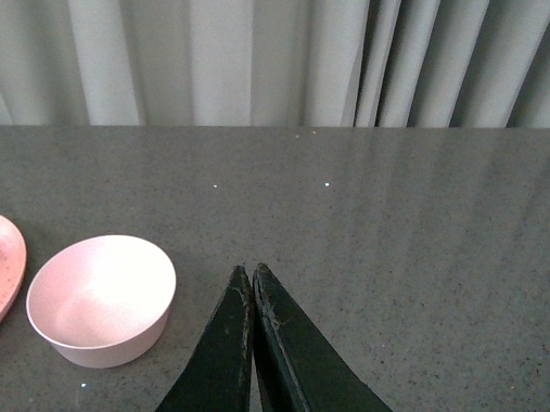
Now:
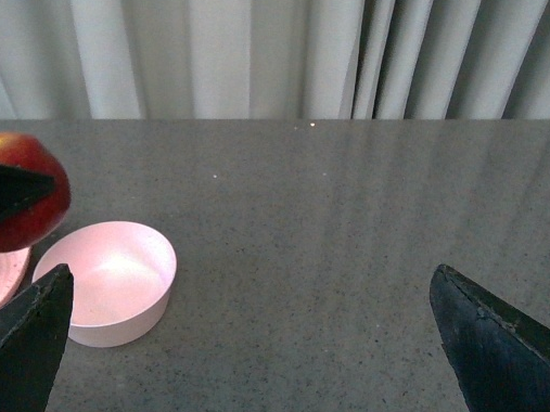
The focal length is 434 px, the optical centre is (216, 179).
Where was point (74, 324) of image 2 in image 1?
[69, 346]
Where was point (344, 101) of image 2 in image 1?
[346, 108]
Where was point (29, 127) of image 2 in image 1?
[26, 133]
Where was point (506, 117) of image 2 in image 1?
[510, 126]
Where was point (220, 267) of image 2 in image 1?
[221, 282]
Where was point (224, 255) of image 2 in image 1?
[224, 269]
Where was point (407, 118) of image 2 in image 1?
[410, 126]
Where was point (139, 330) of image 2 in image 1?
[137, 350]
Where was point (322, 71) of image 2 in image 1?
[325, 78]
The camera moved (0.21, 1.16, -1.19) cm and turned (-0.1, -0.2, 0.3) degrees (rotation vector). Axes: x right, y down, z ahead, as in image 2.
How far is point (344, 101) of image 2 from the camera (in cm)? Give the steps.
Same point in image 1: (346, 108)
Lens distortion: small
Without the rotation = (346, 108) rotated by (0.1, 0.2, -0.3) degrees = (347, 106)
Disparity in y = 106 - 101 = 5 px, too small to triangulate
Depth ≈ 68.7 cm
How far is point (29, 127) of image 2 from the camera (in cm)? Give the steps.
Same point in image 1: (26, 133)
Lens distortion: small
Without the rotation = (26, 133) rotated by (0.1, 0.2, -0.3) degrees = (28, 133)
Disparity in y = 133 - 127 = 6 px, too small to triangulate
Depth ≈ 70.7 cm
